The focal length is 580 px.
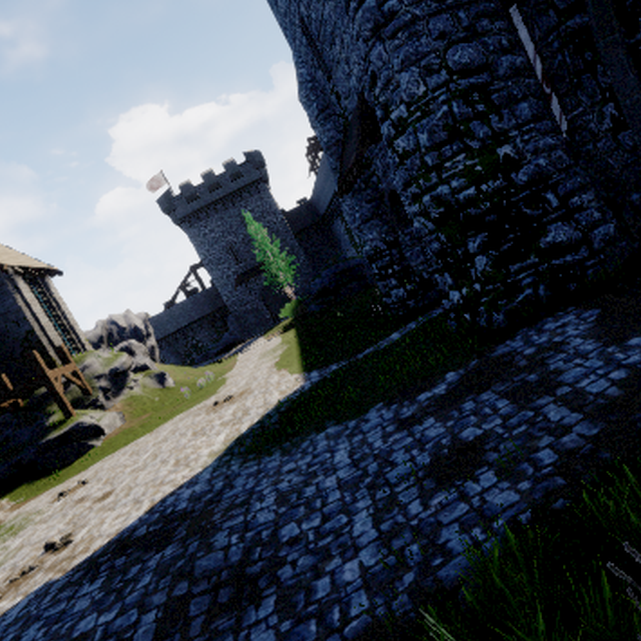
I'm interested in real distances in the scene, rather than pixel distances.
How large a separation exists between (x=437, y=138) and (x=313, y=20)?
300 inches

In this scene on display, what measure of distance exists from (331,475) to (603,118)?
9369mm

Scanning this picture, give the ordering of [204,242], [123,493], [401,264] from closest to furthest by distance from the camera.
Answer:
[123,493], [401,264], [204,242]

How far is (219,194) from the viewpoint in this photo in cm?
6256

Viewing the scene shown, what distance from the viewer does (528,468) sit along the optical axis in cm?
601

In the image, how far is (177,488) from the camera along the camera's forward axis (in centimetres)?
1205

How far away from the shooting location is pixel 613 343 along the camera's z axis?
819 cm

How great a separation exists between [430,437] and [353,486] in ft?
4.39

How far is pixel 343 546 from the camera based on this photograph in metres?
6.60

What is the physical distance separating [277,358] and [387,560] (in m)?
20.2

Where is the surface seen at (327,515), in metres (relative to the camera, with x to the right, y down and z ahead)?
(0.12, 2.61, 7.62)

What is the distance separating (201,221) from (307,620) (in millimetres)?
60089

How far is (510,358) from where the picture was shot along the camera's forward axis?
9755 mm

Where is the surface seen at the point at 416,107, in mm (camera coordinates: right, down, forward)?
(2065, -4459, 12183)

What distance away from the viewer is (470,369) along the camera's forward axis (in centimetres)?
1058

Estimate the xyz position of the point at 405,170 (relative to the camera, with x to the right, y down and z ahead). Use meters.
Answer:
(1.96, -3.34, 12.98)

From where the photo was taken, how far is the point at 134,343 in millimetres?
35265

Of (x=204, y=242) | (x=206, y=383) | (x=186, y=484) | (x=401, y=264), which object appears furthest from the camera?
(x=204, y=242)

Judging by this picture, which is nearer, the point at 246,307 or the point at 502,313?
the point at 502,313

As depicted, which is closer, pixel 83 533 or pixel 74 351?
pixel 83 533

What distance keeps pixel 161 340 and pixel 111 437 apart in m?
42.0

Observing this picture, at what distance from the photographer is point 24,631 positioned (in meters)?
8.33

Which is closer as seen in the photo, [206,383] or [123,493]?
[123,493]
